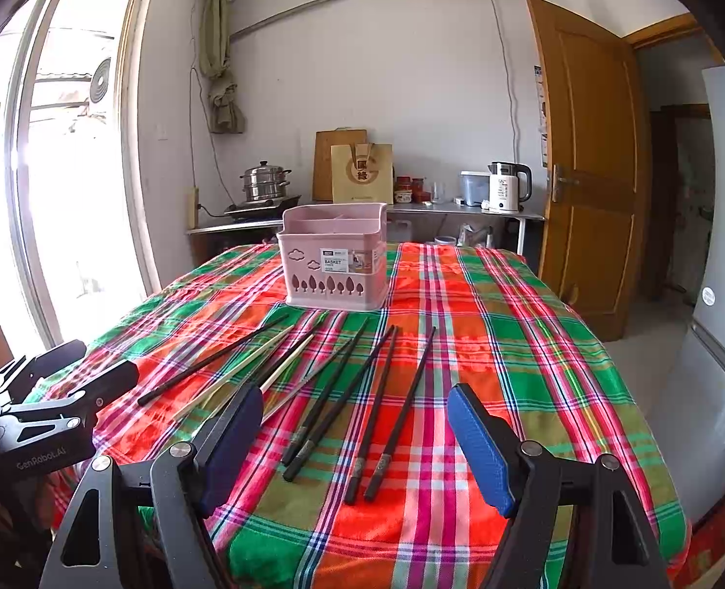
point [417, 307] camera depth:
16 inches
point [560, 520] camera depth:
5 inches
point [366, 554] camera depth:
5 inches
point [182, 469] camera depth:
2 inches
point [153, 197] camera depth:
47 inches
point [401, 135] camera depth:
62 inches
